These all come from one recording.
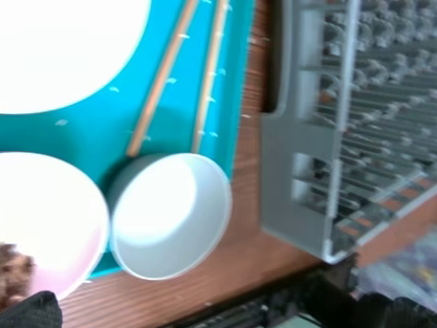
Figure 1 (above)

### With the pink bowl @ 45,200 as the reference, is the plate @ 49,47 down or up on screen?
Up

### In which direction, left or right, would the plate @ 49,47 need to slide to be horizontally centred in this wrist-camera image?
Right

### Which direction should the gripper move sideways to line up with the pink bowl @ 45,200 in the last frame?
Left

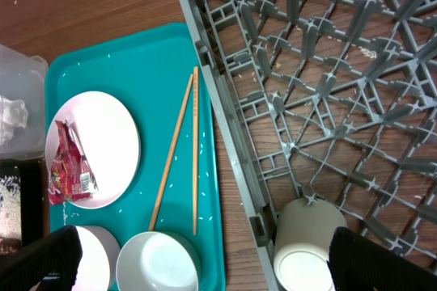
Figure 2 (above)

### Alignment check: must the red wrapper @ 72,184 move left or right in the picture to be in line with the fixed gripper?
Right

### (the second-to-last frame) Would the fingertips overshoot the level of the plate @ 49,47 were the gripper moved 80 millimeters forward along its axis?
No

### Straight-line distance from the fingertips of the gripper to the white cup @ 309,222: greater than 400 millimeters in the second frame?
No

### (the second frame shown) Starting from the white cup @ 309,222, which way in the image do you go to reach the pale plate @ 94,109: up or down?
Up

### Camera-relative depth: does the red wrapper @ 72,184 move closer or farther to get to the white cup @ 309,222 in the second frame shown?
Closer

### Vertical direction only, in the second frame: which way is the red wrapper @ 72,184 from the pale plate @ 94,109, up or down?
Down

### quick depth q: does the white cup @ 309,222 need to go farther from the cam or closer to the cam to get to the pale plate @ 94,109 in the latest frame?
Farther

